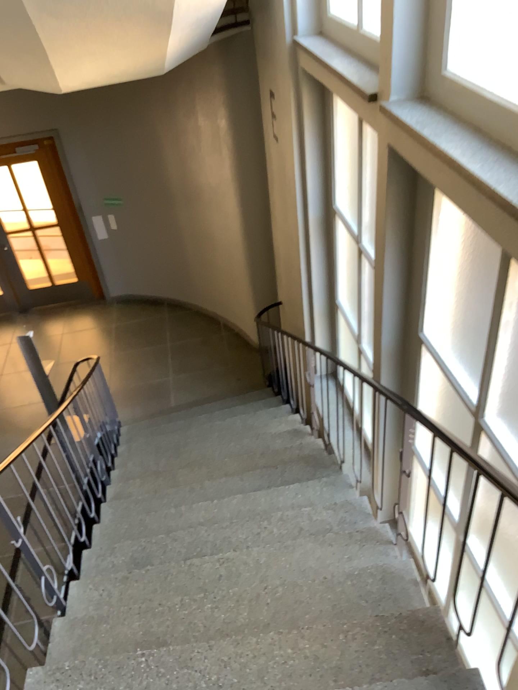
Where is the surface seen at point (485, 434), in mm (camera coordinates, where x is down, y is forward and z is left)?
(403, 2414, -951)

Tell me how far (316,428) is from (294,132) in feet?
7.41

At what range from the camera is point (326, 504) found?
342 centimetres

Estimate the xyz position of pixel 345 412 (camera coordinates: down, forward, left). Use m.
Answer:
(0.44, 3.41, -0.52)

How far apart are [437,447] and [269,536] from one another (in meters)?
1.28

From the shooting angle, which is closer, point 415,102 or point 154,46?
point 415,102

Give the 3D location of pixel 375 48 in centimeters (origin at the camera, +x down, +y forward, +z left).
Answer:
(-141, 282, -57)

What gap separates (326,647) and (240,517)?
1.24 meters

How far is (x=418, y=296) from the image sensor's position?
9.39 feet

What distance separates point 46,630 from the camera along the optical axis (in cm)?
237

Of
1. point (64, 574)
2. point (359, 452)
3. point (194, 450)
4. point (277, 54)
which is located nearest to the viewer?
point (64, 574)

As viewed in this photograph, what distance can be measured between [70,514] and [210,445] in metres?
1.77

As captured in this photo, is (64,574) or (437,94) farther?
(64,574)

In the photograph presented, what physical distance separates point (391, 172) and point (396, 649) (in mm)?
1928

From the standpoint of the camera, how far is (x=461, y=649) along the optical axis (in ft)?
6.72

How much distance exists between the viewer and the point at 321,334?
4852mm

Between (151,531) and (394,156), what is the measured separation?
244 centimetres

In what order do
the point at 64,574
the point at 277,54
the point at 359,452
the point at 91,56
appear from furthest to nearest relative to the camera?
the point at 277,54
the point at 91,56
the point at 359,452
the point at 64,574

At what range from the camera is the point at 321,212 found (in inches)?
171

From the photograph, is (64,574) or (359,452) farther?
(359,452)

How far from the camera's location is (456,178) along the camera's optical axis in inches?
72.6

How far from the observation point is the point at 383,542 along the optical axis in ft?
9.50

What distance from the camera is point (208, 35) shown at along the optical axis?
404cm
